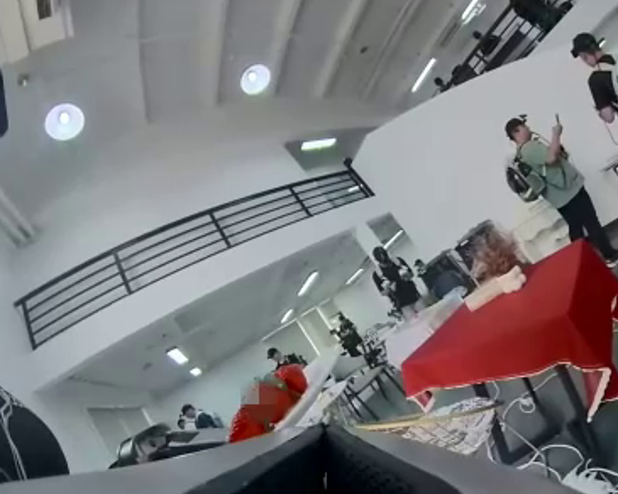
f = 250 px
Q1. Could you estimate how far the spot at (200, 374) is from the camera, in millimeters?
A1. 4991 millimeters

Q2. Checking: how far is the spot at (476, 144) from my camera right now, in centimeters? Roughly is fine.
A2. 315 centimeters

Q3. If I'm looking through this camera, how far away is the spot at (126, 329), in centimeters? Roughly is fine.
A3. 263 centimeters

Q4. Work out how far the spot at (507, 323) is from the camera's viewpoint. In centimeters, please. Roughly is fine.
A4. 61 centimeters

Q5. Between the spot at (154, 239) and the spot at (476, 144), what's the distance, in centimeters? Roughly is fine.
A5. 468 centimeters

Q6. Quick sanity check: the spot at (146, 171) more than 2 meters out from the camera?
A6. yep

